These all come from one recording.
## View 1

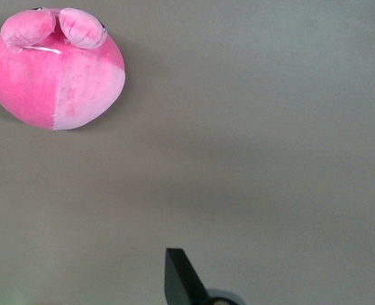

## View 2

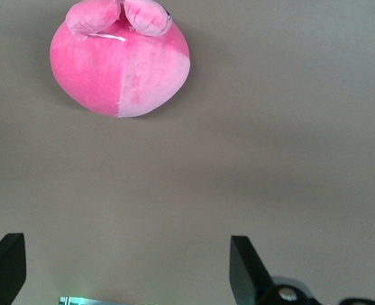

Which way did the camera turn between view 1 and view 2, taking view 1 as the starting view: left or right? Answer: left
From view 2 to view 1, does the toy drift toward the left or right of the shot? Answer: left
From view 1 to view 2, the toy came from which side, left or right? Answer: left
